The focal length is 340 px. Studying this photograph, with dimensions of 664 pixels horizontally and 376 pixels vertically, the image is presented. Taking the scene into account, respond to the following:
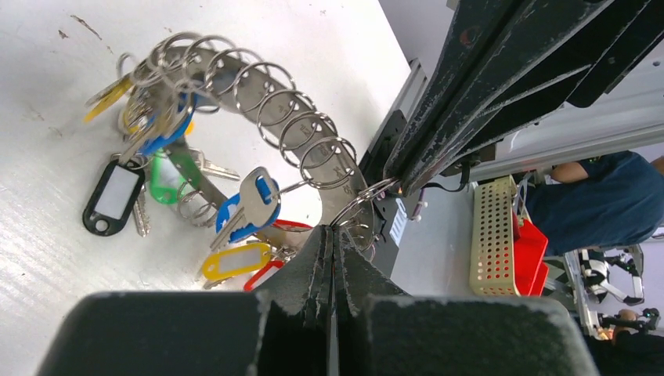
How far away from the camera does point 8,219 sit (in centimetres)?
16.2

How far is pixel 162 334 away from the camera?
0.103 feet

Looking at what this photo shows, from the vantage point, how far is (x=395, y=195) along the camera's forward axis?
448mm

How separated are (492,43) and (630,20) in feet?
0.155

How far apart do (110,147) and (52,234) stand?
5.9cm

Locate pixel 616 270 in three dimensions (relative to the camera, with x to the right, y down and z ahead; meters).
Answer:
(2.334, 0.654, 2.796)

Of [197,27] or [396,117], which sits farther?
[396,117]

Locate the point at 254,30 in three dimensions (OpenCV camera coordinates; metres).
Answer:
(-0.081, -0.157, 0.330)

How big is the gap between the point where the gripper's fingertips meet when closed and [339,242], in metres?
0.032

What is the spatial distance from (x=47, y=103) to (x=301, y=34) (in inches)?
10.66

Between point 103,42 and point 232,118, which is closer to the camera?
point 103,42

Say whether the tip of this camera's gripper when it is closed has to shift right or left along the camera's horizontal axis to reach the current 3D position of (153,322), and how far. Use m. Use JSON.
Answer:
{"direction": "left", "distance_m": 0.016}

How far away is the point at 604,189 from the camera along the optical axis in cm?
132.0

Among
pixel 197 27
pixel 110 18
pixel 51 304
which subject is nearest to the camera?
pixel 51 304

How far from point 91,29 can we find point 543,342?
0.277 m

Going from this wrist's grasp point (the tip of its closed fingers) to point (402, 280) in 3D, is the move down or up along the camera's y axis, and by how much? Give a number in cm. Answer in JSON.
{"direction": "down", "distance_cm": 10.2}

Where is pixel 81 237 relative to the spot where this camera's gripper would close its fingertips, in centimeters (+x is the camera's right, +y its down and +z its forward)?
(-13.8, 0.7, 3.4)

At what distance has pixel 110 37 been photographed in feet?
0.721

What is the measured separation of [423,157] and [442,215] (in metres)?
0.541

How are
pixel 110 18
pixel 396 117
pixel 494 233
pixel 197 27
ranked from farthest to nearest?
pixel 494 233 > pixel 396 117 > pixel 197 27 > pixel 110 18

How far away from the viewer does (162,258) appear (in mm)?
215

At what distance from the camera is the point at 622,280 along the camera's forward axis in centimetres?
272.8

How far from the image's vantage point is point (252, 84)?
142 mm

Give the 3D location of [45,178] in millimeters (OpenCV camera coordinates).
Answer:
(-154, -7, 177)

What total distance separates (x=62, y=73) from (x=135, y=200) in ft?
0.271

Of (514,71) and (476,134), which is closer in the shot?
(514,71)

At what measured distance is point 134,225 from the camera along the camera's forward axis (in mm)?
206
